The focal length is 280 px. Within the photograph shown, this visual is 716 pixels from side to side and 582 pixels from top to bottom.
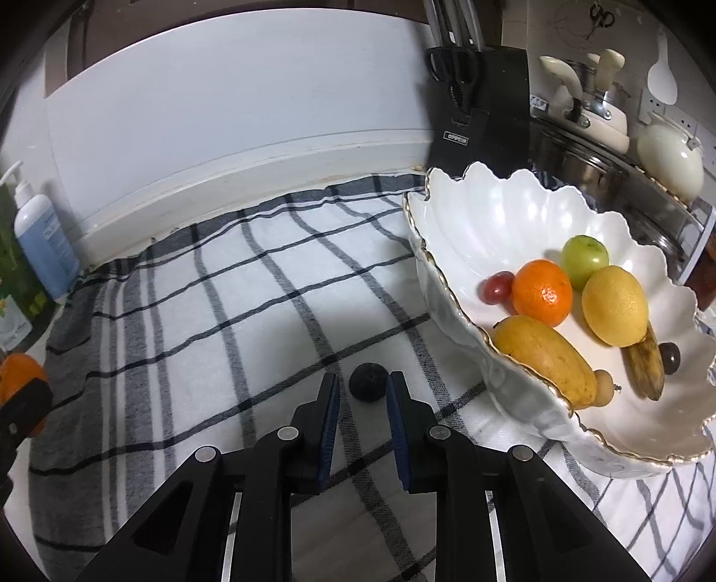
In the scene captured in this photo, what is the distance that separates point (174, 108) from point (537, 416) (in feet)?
1.267

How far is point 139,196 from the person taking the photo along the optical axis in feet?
0.753

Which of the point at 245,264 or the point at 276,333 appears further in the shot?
the point at 245,264

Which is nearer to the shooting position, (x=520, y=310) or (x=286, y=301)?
(x=520, y=310)

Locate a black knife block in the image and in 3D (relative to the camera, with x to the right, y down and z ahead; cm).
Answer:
[483,108], at (15.0, -24.7, 25.1)

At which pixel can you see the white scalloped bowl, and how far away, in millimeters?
[470, 233], 209 millimeters

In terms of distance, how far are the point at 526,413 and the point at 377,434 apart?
0.073 m

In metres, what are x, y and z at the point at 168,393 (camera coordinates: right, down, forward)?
(-0.119, 0.053, 0.133)

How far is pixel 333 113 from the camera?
11.44 inches

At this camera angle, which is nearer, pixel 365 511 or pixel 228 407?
pixel 365 511

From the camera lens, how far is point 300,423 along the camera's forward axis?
0.081 m

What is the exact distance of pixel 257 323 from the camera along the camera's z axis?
17.4cm

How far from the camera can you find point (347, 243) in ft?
0.771

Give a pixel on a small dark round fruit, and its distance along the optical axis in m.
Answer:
(368,381), 0.137 m

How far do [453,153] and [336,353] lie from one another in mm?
317

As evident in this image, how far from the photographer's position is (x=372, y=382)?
5.37 inches

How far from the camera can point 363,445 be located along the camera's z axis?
123 millimetres

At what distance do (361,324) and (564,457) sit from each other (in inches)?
6.01

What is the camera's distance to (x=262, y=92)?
23.1 cm

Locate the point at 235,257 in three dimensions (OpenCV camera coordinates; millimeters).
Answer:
(-111, -44, 222)

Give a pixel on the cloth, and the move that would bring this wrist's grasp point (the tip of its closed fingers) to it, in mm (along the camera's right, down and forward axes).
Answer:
(224, 314), offset (-99, -32, 49)
